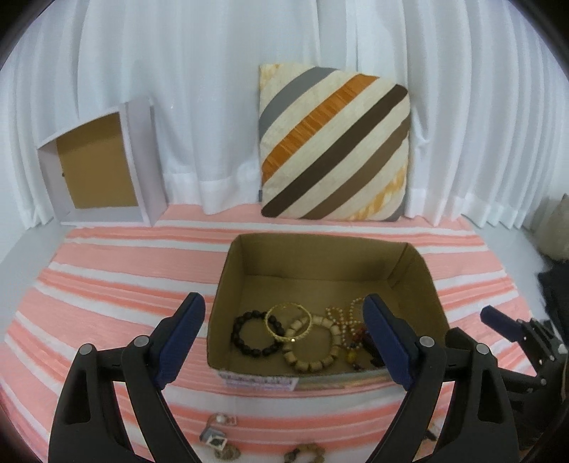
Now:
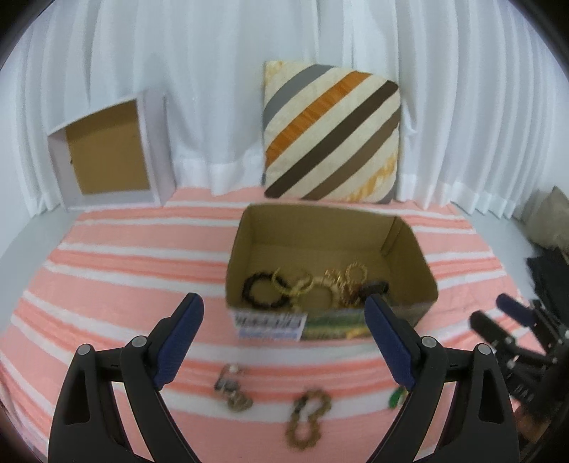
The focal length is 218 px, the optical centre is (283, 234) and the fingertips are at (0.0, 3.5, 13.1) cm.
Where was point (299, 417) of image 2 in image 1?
out of view
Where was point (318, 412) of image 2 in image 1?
out of view
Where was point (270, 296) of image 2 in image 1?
[262, 340]
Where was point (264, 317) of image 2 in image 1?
[250, 377]
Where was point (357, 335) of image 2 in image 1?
[357, 385]
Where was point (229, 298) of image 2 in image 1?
[212, 351]
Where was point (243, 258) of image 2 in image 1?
[232, 294]
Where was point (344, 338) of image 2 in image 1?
[342, 388]
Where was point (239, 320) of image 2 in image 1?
[223, 376]
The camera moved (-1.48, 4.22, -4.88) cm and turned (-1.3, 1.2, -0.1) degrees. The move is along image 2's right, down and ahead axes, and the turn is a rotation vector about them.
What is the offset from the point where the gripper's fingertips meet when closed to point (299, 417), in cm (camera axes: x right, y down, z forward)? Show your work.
Same point in image 1: out of view, so can't triangulate
Depth ≈ 18.5 cm
Right of the camera ≈ 1.9 cm
Down from the camera ≈ 20.9 cm
From the fingertips = (right, down, depth) − fingertips = (1.9, 20.9, 18.5) − (0.0, 3.5, 13.1) = (1.9, 17.4, 5.4) cm
Between the fingers? no
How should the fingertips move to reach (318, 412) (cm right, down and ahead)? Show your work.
Same point in image 1: out of view, so can't triangulate
Depth ≈ 18.7 cm
Right of the camera ≈ 4.1 cm
Down from the camera ≈ 20.5 cm
From the fingertips = (right, down, depth) − fingertips = (4.1, 20.5, 18.7) − (0.0, 3.5, 13.1) = (4.1, 17.0, 5.6) cm
Between the fingers? no
